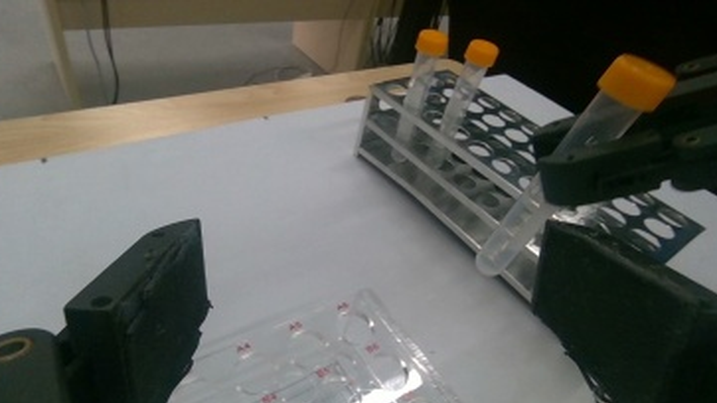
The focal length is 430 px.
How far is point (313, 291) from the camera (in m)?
0.290
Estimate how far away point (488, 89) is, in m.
0.576
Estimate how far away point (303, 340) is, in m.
0.182
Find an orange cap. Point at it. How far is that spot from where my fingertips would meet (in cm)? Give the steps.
Where the fingertips would meet: at (364, 244), depth ≈ 11.2 cm
Orange cap: at (635, 81), depth ≈ 14.6 cm
Ahead = object depth − fingertip depth = 14.6 − 11.2 = 3.4 cm
Right of the fingertips ≈ 9.6 cm
Down from the fingertips ≈ -5.5 cm
Straight-line distance = √(ahead² + right² + down²) = √(3.4² + 9.6² + (-5.5)²) = 11.6 cm
